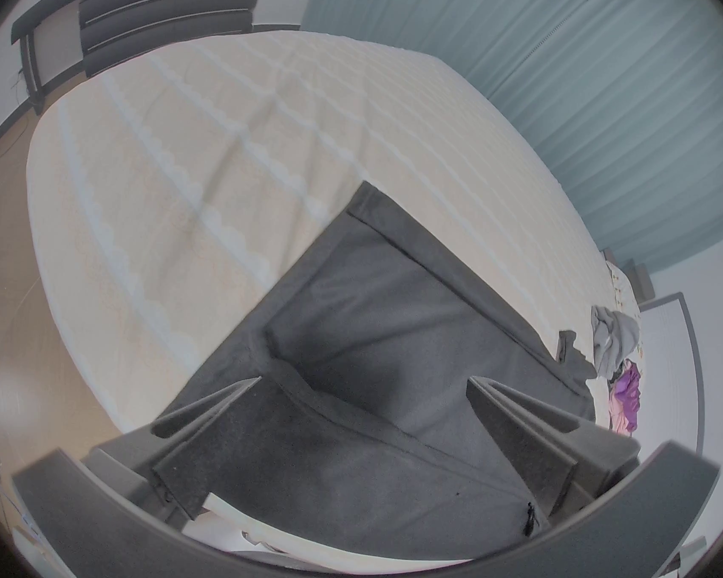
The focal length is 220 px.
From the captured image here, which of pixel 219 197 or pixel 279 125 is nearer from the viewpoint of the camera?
pixel 219 197

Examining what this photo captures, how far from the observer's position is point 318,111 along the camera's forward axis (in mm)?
233

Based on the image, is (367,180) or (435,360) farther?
(367,180)

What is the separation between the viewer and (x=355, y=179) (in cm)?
21.9

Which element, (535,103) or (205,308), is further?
(535,103)

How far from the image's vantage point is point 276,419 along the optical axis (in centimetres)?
12.1

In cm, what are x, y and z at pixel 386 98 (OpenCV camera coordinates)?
(4.4, -34.3, 31.4)

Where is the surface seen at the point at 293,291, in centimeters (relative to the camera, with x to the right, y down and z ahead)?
(-4.9, 0.2, 15.7)

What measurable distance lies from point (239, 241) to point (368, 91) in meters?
0.357

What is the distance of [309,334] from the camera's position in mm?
151

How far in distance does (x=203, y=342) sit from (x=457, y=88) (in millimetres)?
1005

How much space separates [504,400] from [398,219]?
176 millimetres

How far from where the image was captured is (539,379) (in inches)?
9.68

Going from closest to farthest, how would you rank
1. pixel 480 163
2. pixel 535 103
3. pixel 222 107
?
pixel 222 107 < pixel 480 163 < pixel 535 103

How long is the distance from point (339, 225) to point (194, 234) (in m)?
0.119

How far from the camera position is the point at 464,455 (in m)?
0.168

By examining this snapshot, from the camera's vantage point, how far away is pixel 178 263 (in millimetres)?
131

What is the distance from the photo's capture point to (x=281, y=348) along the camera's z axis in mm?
140

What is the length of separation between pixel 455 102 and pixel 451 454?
783mm

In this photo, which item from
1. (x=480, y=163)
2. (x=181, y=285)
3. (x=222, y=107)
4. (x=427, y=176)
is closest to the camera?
(x=181, y=285)

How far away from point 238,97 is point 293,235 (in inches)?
8.44

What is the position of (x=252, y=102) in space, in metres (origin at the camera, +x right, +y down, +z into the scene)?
(-0.134, -0.224, 0.197)

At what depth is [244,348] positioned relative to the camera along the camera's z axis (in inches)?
5.28
